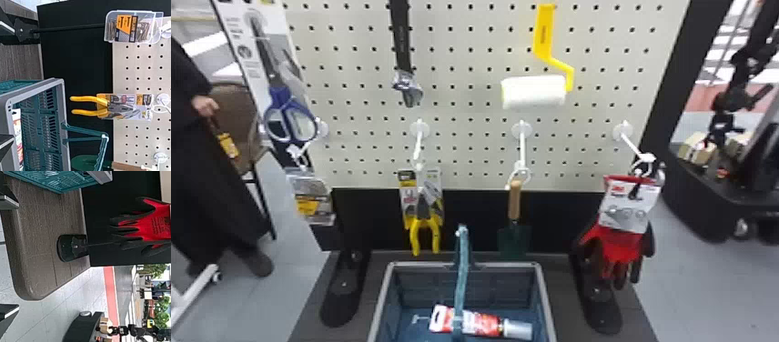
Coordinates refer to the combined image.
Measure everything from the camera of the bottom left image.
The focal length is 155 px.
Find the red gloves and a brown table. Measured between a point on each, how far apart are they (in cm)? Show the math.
Red gloves: at (149, 224), depth: about 35.4 cm
Brown table: at (39, 242), depth: about 35.0 cm
Gap in the image plane: about 25.5 cm
Depth gap = 35.4 - 35.0 = 0.4 cm
Distance = sqrt(gap in the image plane^2 + depth gap^2) = sqrt(25.5^2 + 0.4^2) = 25.5 cm
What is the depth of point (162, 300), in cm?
449.8
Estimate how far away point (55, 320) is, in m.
1.59
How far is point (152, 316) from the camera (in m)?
4.63
